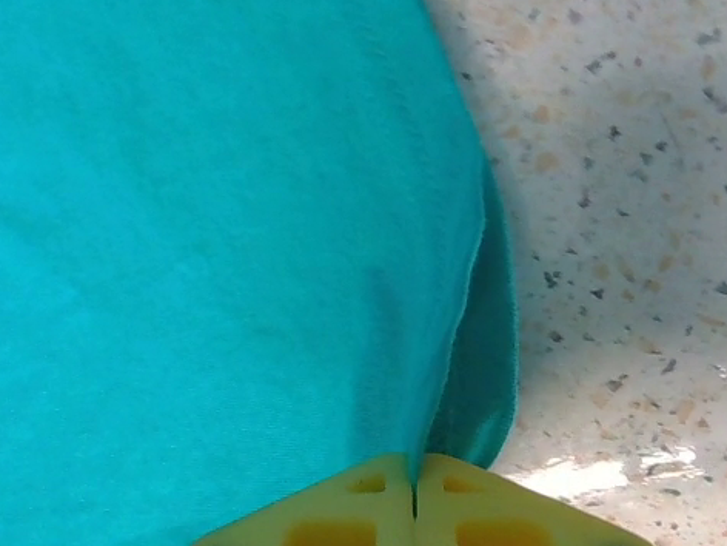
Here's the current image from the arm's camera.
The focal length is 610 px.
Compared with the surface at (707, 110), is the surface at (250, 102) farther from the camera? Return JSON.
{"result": true}
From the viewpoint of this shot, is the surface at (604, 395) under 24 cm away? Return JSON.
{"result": true}
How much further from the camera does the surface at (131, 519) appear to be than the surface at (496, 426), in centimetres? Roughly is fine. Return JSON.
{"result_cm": 5}
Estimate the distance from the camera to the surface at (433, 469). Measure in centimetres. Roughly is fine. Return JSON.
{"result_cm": 8}
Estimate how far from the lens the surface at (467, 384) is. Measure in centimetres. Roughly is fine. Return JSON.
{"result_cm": 12}
